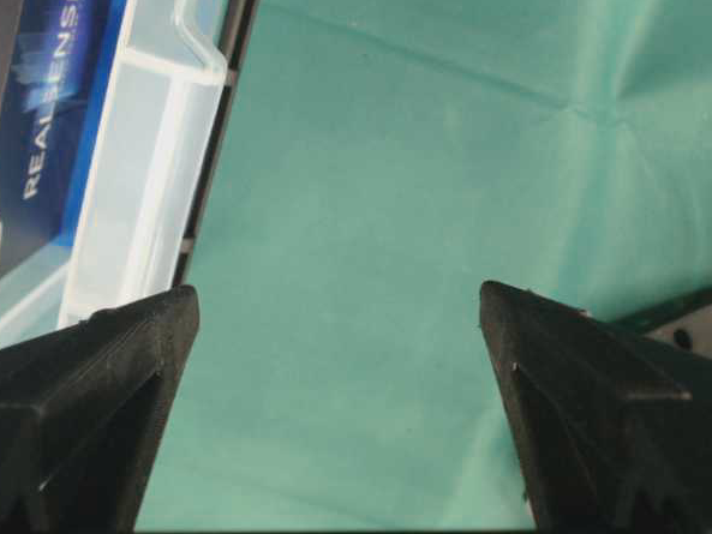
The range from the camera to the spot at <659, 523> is 87mm.
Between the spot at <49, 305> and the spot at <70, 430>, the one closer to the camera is the spot at <70, 430>.
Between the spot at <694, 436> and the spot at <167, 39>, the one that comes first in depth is the spot at <694, 436>.
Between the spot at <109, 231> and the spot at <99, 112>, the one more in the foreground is the spot at <109, 231>.
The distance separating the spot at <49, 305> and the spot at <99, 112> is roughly 82mm.
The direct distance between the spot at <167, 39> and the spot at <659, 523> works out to 155mm.
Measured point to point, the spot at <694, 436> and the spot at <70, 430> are 76mm apart.
